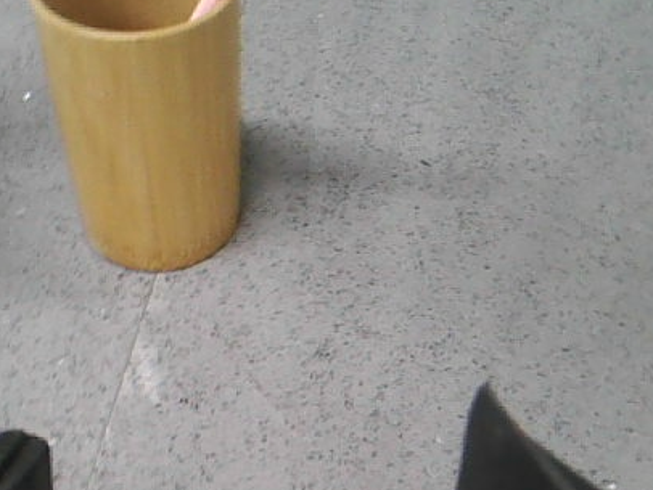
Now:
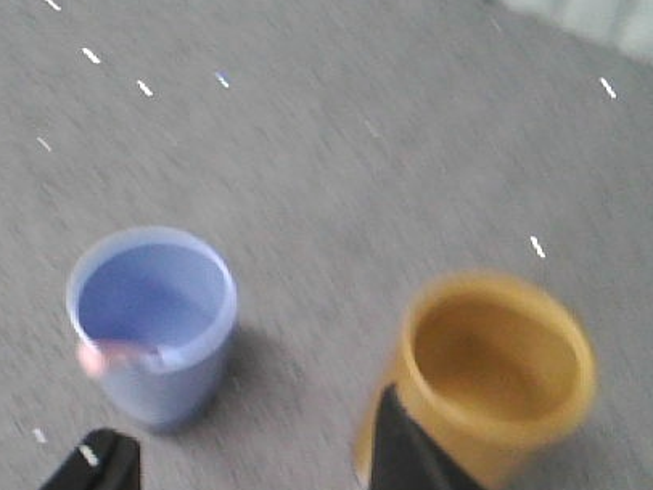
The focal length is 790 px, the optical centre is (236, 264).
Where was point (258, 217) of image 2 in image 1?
out of view
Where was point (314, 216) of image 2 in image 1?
out of view
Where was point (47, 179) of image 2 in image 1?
out of view
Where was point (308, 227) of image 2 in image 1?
out of view
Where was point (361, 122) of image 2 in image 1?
out of view
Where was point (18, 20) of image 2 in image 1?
out of view
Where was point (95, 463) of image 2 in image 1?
on the gripper
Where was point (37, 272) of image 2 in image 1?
out of view
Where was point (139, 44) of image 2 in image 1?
out of view
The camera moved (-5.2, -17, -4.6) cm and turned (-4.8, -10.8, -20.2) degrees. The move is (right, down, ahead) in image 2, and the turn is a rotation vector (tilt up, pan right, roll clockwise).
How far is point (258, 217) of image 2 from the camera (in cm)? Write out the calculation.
Match in image 1: out of view, so can't triangulate
Depth by eye ≈ 54.2 cm
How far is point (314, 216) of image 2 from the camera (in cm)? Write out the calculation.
Match in image 1: out of view, so can't triangulate
Depth by eye ≈ 54.4 cm
